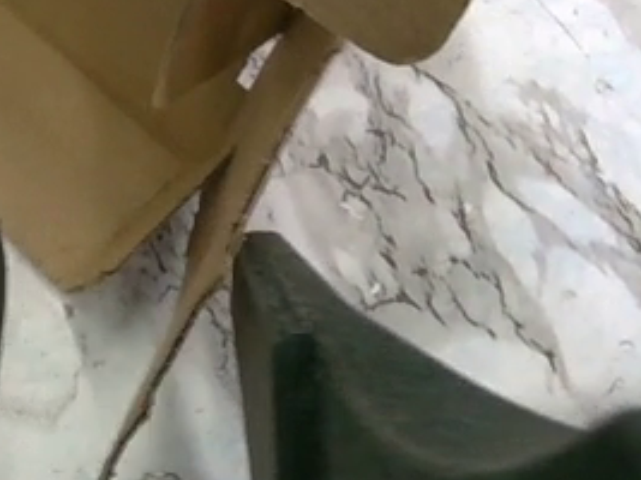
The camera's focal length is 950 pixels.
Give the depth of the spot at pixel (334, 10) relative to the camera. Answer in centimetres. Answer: Somewhere near 13.3 centimetres.
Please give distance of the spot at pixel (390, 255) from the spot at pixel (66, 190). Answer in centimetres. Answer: Straight line: 8.7 centimetres.
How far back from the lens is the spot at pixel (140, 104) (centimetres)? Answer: The depth is 24.1 centimetres.
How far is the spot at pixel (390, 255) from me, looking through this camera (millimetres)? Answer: 257 millimetres.
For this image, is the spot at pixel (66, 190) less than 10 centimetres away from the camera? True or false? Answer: false
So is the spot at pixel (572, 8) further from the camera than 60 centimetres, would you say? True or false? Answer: false
